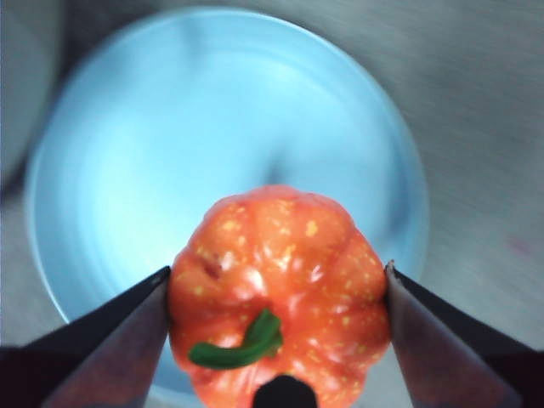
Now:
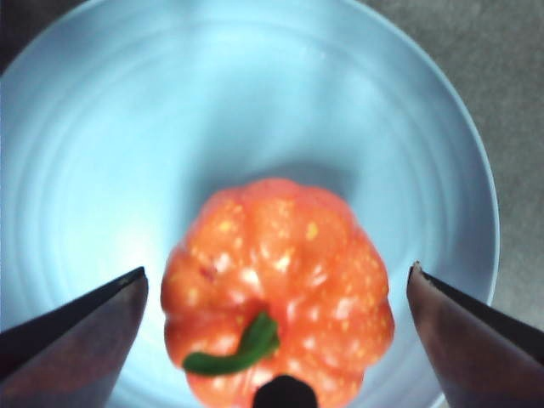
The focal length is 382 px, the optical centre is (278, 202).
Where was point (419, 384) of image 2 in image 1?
hidden
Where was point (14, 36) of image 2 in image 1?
[71, 64]
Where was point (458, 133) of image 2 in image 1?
[390, 123]
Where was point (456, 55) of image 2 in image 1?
[392, 70]
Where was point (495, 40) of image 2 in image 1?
[420, 58]
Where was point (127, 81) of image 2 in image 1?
[155, 93]
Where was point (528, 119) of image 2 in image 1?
[447, 114]
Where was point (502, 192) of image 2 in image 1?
[432, 169]
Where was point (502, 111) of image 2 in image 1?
[428, 109]
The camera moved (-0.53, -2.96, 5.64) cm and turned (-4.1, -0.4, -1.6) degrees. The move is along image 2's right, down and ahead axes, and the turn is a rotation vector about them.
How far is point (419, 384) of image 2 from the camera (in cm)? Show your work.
Match in image 1: hidden, so can't triangulate
Estimated depth ≈ 15.7 cm
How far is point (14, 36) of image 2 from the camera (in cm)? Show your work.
Match in image 1: (71, 64)
Lens distortion: small
Corrected for the turn = (71, 64) rotated by (4.1, 0.4, 1.6) degrees = (73, 27)
Disparity in x = 73 - 14 = 59 px
Pixels from centre = 73 - 278 = -205 px
Depth = (focal length × move right - pixels from centre × move ahead) / disparity = (382 × (-0.53) - (-205) × 5.64) / 59 = (-202.46 - (-1156.2)) / 59 = 953.74 / 59 = 16.2 cm
